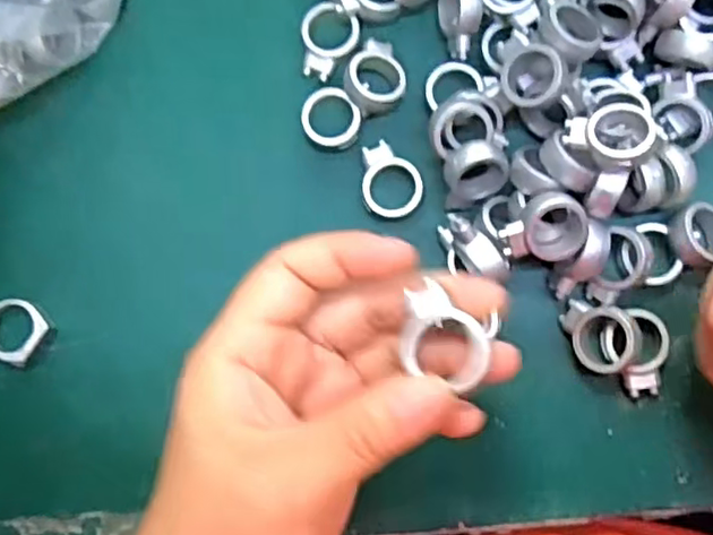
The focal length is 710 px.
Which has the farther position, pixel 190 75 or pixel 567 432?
pixel 190 75

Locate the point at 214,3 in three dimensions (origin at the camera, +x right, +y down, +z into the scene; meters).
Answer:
(-0.065, -0.123, 0.328)

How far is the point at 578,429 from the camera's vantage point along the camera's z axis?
294mm

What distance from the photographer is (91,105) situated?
0.327 metres

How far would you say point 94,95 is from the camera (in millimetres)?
327

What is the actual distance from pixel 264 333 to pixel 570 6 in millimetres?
186

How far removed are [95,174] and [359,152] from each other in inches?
4.69

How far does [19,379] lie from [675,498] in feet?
0.920

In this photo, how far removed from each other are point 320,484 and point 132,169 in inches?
7.23

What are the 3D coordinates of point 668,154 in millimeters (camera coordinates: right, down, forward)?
(126, -46, 277)

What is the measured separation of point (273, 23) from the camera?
322 millimetres

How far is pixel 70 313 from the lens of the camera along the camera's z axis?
32.4 centimetres

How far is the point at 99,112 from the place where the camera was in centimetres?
32.6

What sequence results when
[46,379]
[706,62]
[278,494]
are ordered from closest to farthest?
1. [278,494]
2. [706,62]
3. [46,379]

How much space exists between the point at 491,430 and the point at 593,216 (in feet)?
0.320

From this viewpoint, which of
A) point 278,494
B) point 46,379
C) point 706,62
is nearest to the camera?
point 278,494

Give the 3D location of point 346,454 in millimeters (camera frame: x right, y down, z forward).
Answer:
(-2, 52, 202)

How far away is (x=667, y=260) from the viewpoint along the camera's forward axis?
289 millimetres

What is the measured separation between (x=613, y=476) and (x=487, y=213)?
119mm

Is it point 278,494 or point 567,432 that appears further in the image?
point 567,432

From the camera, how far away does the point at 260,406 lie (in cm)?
21.4

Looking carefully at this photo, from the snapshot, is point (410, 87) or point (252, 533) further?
point (410, 87)

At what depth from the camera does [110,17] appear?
0.320 metres
